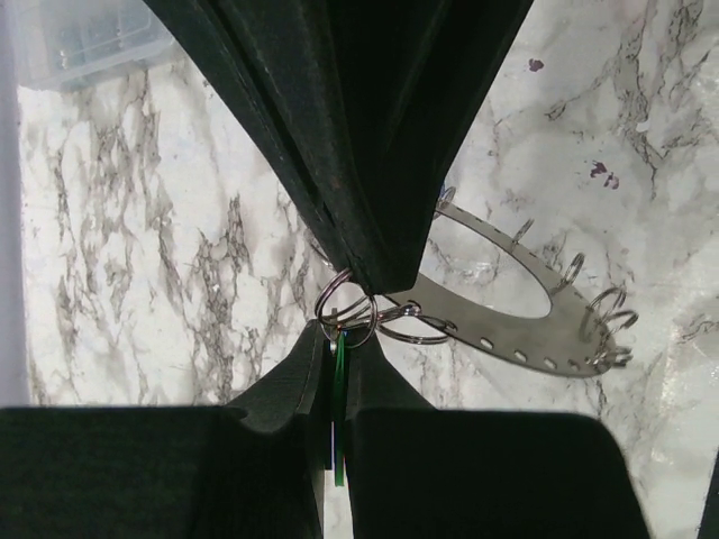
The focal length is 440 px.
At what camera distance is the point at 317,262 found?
1.207 ft

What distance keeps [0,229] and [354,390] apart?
625 millimetres

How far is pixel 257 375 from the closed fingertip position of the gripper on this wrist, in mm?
286

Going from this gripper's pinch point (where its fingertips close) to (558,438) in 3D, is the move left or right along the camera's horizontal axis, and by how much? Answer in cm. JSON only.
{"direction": "right", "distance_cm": 2.1}

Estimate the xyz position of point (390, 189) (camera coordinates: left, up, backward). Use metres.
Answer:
(-0.006, 0.018, -0.093)

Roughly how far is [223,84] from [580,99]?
0.878 feet

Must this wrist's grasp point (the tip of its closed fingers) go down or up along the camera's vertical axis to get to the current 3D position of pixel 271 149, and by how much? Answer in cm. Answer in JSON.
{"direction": "up", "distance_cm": 4.3}

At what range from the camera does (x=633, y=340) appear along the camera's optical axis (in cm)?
28.2

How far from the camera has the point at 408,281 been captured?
0.359ft

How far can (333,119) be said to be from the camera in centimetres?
7.0

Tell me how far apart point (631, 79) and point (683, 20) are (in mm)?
37

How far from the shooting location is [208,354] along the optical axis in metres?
0.432

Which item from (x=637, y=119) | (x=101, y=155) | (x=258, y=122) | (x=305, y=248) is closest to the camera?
(x=258, y=122)

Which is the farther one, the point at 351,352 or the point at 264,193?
the point at 264,193

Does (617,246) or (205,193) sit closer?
(617,246)

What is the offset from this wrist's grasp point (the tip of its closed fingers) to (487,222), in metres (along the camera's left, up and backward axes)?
(-0.094, 0.055, -0.160)

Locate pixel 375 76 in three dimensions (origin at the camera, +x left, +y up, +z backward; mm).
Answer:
(-2, 36, -79)

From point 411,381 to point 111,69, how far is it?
0.419 m

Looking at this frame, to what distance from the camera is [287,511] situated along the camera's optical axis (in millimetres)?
65

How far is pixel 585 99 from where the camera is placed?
27.5cm

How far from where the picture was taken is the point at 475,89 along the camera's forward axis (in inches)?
3.69

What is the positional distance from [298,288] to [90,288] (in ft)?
0.907

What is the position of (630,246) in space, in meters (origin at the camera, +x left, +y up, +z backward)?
(-0.169, 0.018, -0.275)

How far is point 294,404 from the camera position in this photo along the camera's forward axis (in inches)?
3.06

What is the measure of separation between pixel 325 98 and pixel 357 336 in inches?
2.83

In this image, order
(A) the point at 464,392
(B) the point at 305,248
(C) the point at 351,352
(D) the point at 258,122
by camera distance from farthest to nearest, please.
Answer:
(B) the point at 305,248 > (A) the point at 464,392 > (C) the point at 351,352 > (D) the point at 258,122

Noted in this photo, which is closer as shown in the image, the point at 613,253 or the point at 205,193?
the point at 613,253
